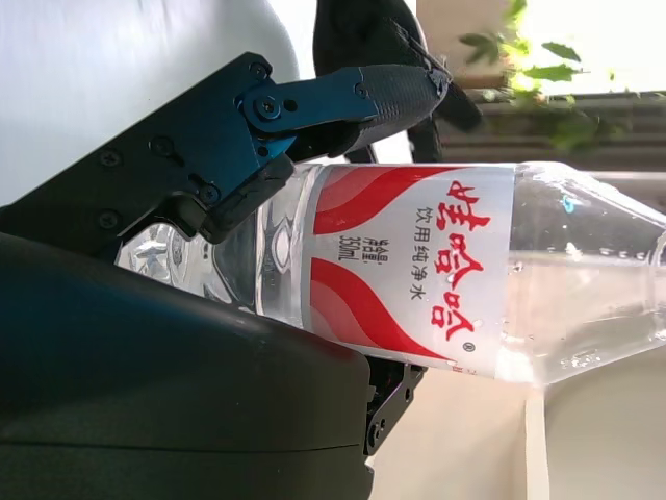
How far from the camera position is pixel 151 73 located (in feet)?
0.614

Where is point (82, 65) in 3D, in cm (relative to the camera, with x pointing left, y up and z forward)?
(10.1, 7.2, 15.7)

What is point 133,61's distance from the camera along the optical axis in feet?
0.584

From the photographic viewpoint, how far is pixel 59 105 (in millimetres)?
151

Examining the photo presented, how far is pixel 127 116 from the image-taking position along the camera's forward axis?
17.7 cm

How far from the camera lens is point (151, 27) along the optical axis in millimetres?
184

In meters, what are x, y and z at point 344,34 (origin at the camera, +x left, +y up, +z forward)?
(-0.002, 0.144, 0.272)

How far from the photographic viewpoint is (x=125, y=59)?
17.4cm

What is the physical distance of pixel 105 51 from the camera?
165 millimetres

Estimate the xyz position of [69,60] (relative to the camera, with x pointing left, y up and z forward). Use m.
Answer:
(0.103, 0.071, 0.152)

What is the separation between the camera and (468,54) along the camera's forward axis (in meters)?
2.061

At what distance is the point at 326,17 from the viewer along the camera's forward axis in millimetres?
271
